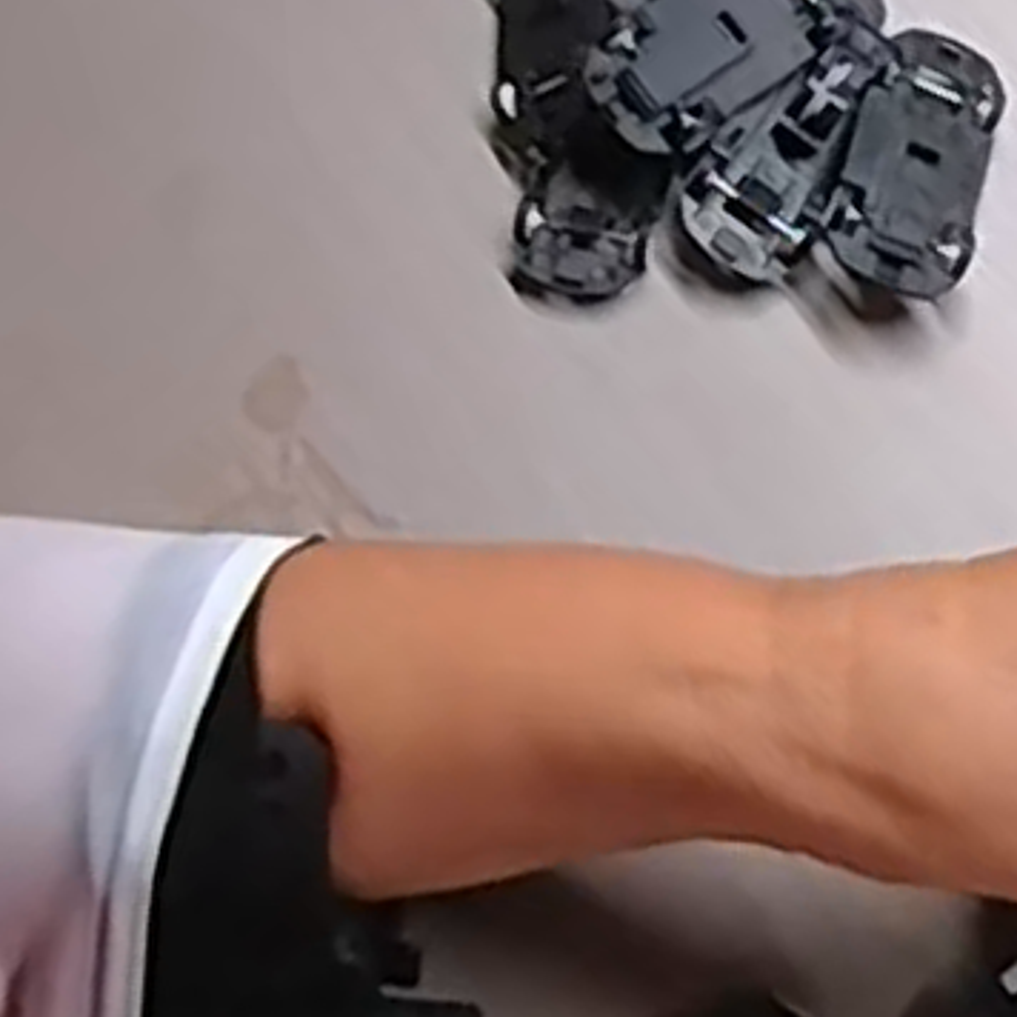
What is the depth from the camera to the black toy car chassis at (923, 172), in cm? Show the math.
Edges: (957, 41), (869, 311)
True size across the view ~ 6.1 cm
Apparent size = sqrt((957 - 869)**2 + (311 - 41)**2) = 284 px
Focal length ~ 1760 px
Distance from the camera = focal length * true size / apparent size = 1760 * 6.1 / 284 = 37.8 cm
